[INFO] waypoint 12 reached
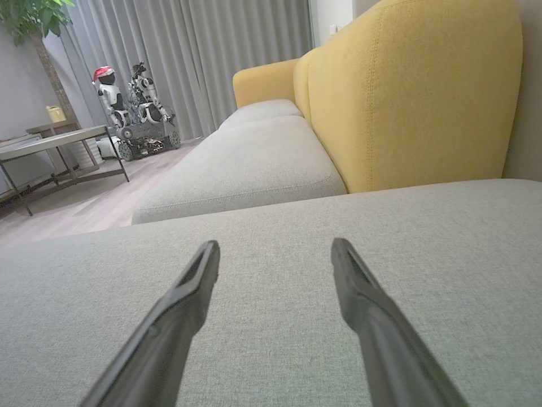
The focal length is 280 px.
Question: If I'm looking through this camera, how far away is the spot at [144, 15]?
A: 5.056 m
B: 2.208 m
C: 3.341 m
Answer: C

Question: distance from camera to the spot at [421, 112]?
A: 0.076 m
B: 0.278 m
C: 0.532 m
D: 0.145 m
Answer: C

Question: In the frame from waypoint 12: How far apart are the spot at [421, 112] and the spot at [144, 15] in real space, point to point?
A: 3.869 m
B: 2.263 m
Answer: A

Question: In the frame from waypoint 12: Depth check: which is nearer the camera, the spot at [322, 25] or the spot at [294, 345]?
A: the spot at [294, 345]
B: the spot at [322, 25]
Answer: A

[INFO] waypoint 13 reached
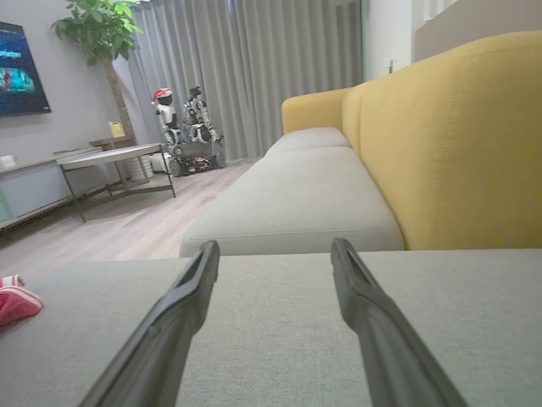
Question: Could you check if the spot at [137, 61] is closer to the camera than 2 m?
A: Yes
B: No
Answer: B

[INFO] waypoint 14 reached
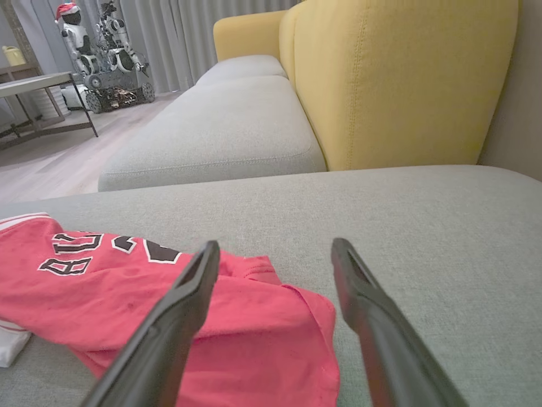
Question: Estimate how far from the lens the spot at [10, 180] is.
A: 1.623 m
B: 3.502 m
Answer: A

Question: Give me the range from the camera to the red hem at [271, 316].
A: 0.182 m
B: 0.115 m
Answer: A

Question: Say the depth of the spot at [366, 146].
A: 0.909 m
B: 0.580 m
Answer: B

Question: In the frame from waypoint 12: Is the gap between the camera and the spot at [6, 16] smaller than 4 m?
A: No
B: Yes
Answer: B

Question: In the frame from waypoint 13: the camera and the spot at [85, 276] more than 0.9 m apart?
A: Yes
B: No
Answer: B

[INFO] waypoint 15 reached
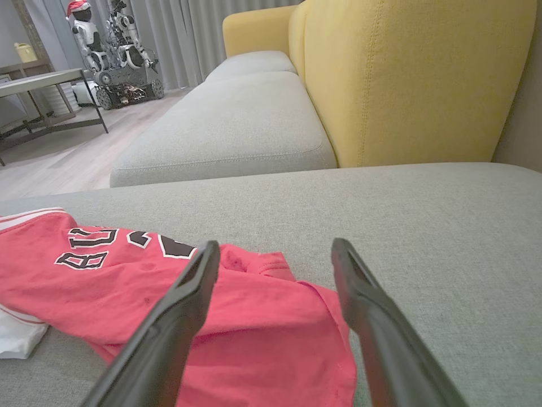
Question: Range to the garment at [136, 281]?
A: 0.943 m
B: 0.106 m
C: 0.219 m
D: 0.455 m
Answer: C

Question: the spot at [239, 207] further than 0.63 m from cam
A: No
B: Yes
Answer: A

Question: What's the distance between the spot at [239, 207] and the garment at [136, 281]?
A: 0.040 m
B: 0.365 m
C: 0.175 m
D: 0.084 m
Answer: C

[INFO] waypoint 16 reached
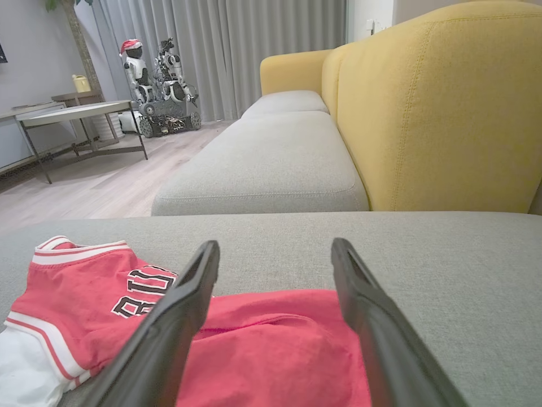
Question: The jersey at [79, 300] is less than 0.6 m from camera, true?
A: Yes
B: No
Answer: A

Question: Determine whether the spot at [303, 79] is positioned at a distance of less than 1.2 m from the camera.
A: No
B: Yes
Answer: A

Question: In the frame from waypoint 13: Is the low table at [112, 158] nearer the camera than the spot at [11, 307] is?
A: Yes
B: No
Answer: B

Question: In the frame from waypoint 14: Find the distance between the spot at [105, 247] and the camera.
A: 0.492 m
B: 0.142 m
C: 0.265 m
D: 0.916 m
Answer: C

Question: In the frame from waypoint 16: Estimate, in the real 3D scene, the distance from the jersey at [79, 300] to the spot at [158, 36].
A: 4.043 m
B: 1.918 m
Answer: A

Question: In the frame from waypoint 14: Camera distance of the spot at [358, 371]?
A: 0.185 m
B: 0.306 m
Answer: A

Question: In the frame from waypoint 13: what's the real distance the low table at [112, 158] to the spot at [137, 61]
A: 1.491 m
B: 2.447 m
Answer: B

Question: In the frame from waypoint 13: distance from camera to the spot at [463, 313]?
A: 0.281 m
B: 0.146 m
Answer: A

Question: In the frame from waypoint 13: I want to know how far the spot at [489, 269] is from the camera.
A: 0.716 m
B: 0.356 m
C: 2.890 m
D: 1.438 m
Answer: B

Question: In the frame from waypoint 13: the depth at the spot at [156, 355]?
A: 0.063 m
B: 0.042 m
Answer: A

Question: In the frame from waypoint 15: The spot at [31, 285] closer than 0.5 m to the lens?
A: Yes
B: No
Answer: A

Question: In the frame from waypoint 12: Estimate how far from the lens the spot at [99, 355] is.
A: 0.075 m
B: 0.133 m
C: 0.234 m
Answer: C

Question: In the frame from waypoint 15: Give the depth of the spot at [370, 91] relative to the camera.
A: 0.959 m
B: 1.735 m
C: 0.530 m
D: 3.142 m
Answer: C

